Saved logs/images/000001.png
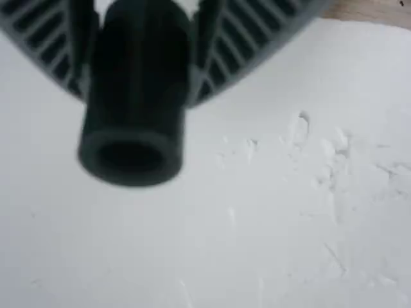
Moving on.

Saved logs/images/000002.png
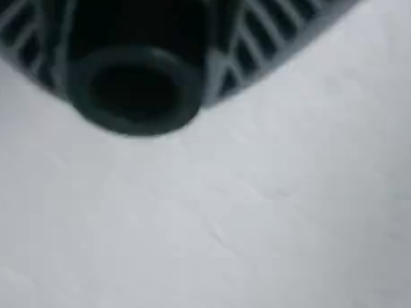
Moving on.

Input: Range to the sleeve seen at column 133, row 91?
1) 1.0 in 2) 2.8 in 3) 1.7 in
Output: 2
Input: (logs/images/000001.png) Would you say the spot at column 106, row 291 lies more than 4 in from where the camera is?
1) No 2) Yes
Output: 2
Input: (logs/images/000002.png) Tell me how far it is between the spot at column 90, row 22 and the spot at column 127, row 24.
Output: 0.2 in.
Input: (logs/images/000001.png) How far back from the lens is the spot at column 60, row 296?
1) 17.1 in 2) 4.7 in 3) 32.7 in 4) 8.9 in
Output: 4
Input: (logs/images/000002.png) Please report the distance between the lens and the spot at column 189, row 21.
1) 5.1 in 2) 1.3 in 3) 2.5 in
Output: 3
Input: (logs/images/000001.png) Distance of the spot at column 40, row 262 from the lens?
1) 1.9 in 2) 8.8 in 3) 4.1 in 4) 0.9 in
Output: 2
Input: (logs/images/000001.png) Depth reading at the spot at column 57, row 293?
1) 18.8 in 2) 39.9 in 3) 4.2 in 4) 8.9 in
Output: 4
